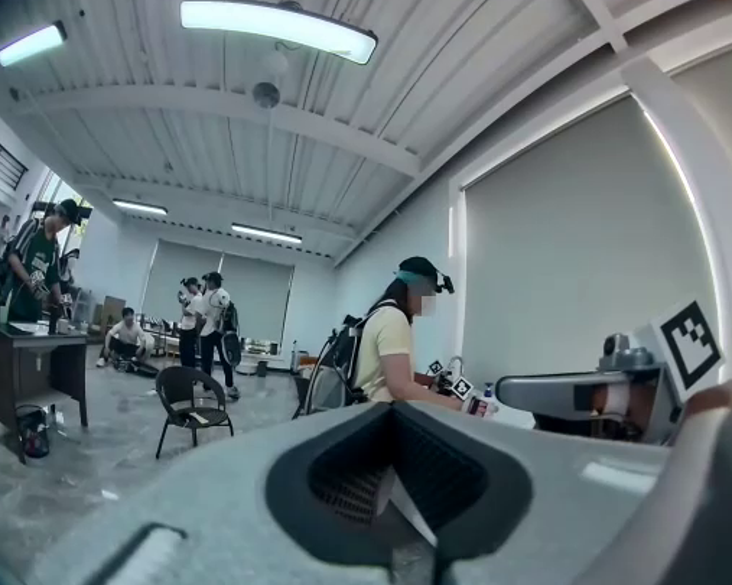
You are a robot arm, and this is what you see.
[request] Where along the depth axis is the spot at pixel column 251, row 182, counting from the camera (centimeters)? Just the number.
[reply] 270.8
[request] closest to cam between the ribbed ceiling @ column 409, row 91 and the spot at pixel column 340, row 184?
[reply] ribbed ceiling @ column 409, row 91
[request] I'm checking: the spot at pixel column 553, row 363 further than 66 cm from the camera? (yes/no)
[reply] Yes.
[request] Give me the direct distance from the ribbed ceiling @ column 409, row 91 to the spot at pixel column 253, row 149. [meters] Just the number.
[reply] 1.777
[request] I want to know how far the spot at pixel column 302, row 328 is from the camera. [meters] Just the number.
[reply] 4.711
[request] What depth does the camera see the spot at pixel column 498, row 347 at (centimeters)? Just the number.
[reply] 124.3
